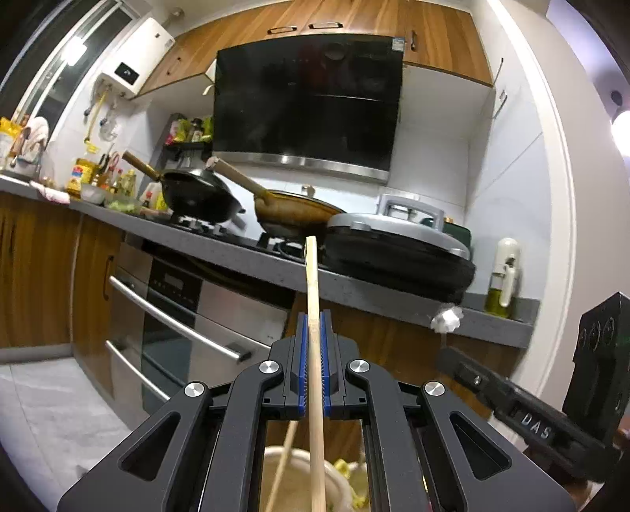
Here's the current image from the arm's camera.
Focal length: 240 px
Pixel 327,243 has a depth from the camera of 40.8 cm.
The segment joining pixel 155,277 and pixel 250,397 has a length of 57.9 cm.
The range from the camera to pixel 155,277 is 50.5 cm.
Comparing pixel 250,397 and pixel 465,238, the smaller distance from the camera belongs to pixel 250,397.
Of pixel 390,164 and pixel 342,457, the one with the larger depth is pixel 390,164.
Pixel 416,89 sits 70.3 cm from the camera.
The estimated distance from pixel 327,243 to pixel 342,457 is 42.3 cm.
